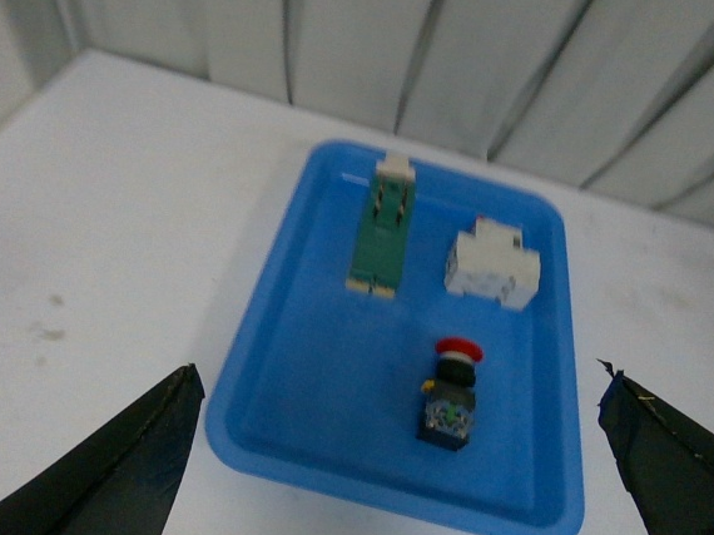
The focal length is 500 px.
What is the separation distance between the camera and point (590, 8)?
400 mm

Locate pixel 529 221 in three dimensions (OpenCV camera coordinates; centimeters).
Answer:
(17.3, -4.7, 50.2)

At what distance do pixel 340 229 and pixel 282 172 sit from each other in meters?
0.09

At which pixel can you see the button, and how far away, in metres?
[452,395], 0.357 metres

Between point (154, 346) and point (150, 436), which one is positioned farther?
point (154, 346)

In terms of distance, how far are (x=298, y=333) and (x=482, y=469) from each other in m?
0.17

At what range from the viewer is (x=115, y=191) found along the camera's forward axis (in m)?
0.46

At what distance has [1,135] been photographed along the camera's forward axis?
47.1cm

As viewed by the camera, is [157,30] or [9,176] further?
[157,30]

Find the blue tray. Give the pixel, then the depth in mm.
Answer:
(327, 459), 348 mm

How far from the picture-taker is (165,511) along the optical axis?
87 mm

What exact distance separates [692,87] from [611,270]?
179 mm

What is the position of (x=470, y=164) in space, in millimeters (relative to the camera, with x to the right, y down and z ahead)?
(127, -116, 563)

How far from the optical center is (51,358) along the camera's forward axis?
0.36 m

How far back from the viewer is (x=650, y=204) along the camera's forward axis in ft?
1.86

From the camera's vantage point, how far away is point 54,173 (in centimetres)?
45.6

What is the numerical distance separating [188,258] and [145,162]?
0.413 ft

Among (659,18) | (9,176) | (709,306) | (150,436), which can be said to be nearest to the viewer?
(150,436)

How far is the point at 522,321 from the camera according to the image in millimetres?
446
